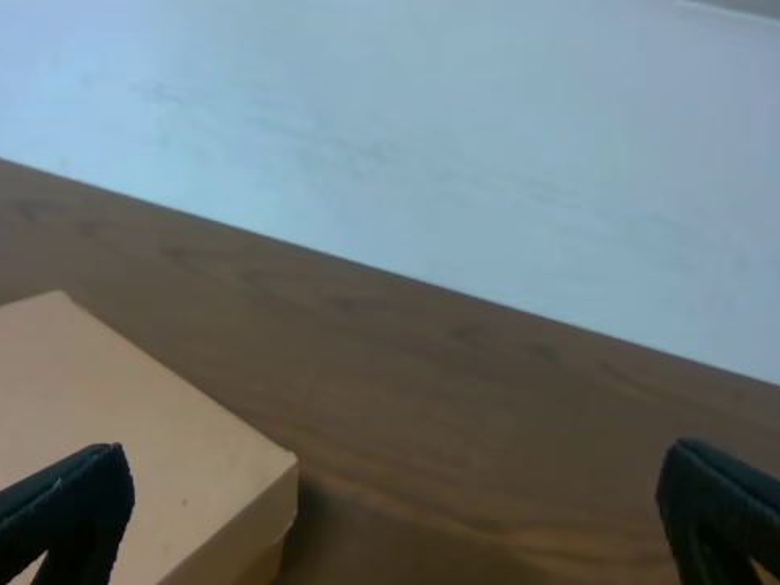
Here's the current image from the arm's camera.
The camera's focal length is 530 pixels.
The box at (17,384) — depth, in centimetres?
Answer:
24.5 centimeters.
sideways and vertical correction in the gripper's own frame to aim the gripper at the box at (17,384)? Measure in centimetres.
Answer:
Left 17.2 centimeters, then down 7.1 centimeters.
